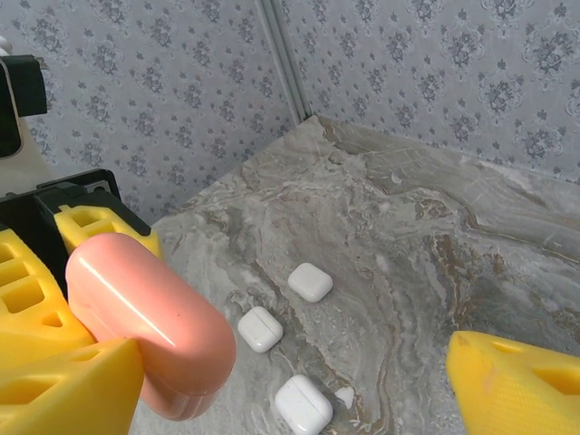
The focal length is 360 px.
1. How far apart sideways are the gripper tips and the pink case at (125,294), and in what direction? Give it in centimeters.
5 cm to the left
